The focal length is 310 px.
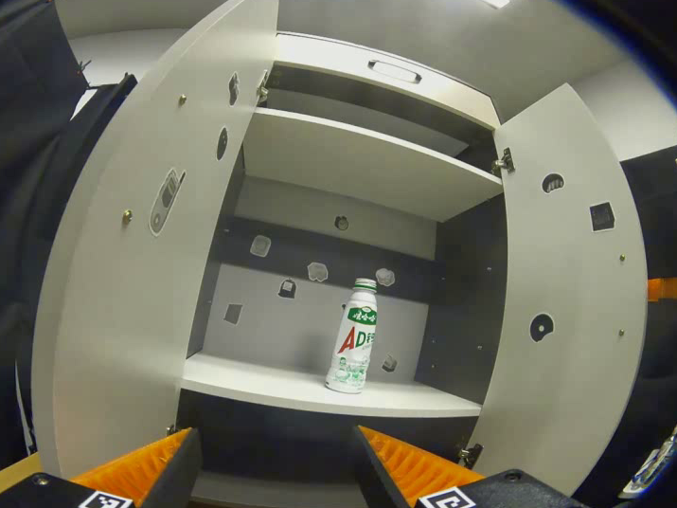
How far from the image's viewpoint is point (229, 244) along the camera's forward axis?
24.02 inches

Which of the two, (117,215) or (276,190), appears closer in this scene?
(117,215)

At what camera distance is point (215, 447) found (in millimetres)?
416

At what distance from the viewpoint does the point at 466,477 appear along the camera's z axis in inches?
3.16

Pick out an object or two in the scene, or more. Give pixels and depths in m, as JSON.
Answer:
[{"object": "white shelf", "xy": [324, 396], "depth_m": 0.378}]

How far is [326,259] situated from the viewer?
665 millimetres

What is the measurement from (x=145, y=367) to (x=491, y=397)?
1.614ft

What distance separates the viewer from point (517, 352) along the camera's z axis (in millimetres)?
395

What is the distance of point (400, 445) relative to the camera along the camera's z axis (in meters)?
0.115

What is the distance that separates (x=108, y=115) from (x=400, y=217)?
47.42 inches

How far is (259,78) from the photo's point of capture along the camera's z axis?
392mm

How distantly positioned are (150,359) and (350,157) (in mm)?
506

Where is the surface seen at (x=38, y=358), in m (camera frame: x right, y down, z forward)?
(-0.112, 0.043, 0.065)

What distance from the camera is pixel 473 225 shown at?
626 millimetres

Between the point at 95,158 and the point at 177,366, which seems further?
the point at 177,366

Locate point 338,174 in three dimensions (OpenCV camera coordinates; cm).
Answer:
(0.5, -19.0, 62.5)

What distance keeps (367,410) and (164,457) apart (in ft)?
1.057

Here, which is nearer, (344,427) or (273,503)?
(273,503)
